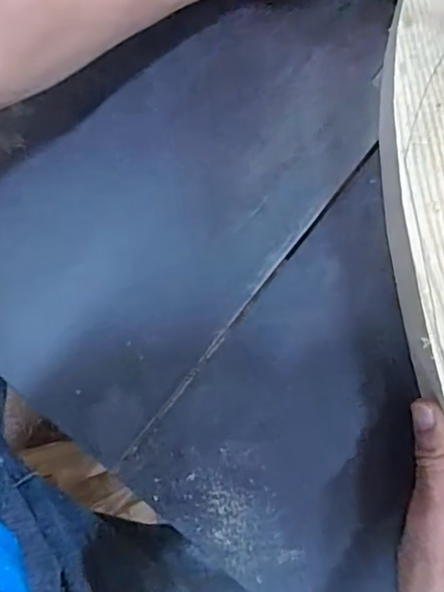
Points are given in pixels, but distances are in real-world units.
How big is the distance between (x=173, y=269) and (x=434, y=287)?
0.150m

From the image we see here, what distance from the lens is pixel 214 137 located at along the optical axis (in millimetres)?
351

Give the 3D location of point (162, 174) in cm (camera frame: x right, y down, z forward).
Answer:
(-3.6, -7.5, 35.3)

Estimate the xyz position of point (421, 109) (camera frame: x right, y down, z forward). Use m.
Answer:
(0.110, -0.103, 0.302)

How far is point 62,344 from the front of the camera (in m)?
0.339

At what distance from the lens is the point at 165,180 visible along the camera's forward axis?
35.2 cm

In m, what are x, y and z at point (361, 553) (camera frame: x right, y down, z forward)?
(0.075, 0.137, 0.302)

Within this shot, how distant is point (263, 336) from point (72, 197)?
0.145 m

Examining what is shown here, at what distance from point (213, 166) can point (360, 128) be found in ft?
0.313

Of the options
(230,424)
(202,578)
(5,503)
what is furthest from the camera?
(202,578)

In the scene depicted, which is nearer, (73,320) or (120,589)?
(73,320)

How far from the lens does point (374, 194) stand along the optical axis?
336 mm

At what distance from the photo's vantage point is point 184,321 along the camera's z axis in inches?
13.21

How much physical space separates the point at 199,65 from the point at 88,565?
1.212 feet

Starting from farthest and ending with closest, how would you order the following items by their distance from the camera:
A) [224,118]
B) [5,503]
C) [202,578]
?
[202,578], [5,503], [224,118]

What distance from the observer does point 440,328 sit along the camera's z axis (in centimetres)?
28.1

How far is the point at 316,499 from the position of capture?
12.14 inches

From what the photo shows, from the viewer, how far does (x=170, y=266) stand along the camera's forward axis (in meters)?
0.343

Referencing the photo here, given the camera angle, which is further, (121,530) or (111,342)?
(121,530)

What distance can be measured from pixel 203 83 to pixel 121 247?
116 mm

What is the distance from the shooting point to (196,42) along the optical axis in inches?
14.33

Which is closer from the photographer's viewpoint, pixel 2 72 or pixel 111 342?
pixel 2 72

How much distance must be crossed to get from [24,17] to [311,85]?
0.169m
